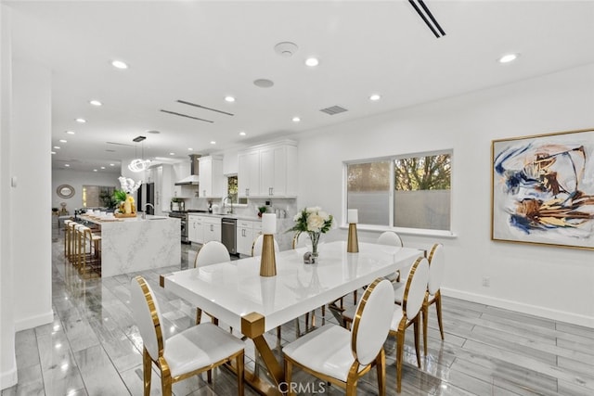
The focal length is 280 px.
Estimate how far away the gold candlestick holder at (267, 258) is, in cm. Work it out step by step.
Edge pixels: (267, 233), (267, 277)
Real size ≈ 30.9 cm
Size in the image = 277 − 233 = 44 px
Depth = focal length × real size / size in the image = 280 × 30.9 / 44 = 196.6 cm
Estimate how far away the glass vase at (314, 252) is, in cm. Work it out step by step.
Edge pixels: (313, 231), (315, 262)
Real size ≈ 27.3 cm
Size in the image = √((315 − 313)² + (262 − 231)²) = 31 px
Depth = focal length × real size / size in the image = 280 × 27.3 / 31 = 246.6 cm
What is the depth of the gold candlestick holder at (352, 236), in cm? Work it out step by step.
Edge pixels: (352, 223), (352, 253)
Real size ≈ 30.6 cm
Size in the image = 253 − 223 = 30 px
Depth = focal length × real size / size in the image = 280 × 30.6 / 30 = 285.6 cm
